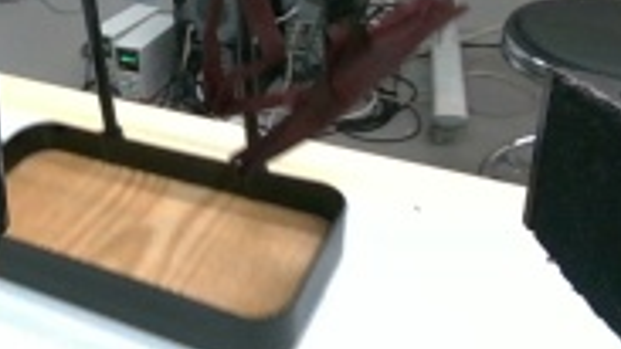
**Question:** How do pixel (76, 167) and the tray at (151, 299) compare, which is closer to the camera?
**Answer:** The tray at (151, 299)

**Question:** What distance separates pixel (69, 18) from the camera?
**Answer:** ~225.2 centimeters

**Question:** What's the camera depth reading for pixel (595, 35)?
**Answer:** ~112.1 centimeters

**Question:** between pixel (378, 52) and pixel (463, 225) which is further from camera
**Answer:** Pixel (463, 225)

**Question:** Given pixel (385, 191) and pixel (235, 282), return the one farther from the camera.
**Answer:** Pixel (385, 191)

